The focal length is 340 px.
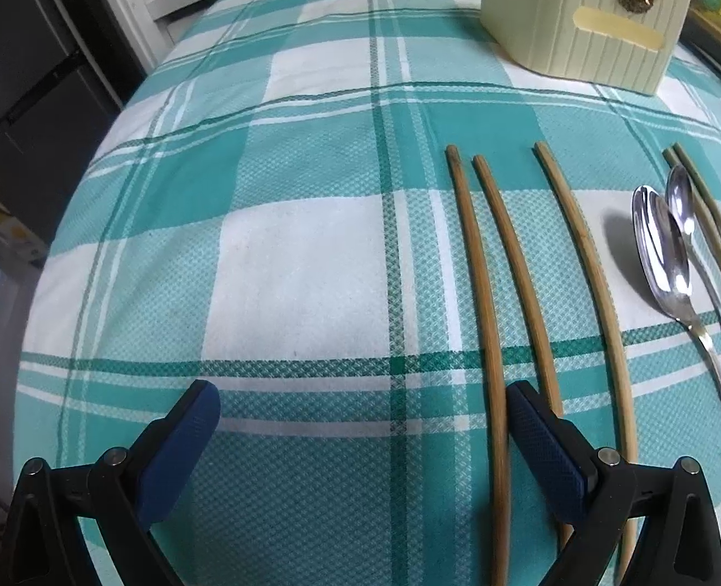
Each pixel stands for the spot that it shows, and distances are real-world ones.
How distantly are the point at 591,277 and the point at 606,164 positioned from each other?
8.5 centimetres

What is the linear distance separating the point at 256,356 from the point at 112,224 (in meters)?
0.146

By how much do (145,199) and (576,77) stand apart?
321 millimetres

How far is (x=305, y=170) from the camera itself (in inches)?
6.49

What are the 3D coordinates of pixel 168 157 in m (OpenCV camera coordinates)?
(-0.132, -0.092, 0.192)

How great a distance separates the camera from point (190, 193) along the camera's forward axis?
171 mm

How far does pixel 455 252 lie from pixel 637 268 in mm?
94

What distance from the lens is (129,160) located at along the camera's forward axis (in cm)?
20.0

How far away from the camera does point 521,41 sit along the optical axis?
0.583 ft

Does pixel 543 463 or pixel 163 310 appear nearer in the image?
pixel 543 463

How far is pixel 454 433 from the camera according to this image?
10.6cm

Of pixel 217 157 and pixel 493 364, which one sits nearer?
pixel 493 364

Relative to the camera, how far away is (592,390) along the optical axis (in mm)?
104

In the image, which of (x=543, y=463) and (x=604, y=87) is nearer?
(x=543, y=463)

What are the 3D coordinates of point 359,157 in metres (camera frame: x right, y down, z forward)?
(0.000, -0.069, 0.164)

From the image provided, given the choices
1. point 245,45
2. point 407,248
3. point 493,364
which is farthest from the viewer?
point 245,45

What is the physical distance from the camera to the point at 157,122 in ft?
0.709

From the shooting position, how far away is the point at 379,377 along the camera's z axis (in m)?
0.119

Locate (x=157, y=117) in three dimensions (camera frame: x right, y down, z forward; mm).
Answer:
(-172, -148, 220)

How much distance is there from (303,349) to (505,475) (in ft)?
0.287

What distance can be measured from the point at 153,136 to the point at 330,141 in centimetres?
15.4

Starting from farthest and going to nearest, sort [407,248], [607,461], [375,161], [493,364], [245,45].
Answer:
1. [245,45]
2. [375,161]
3. [407,248]
4. [493,364]
5. [607,461]

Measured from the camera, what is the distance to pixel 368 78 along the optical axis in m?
0.197
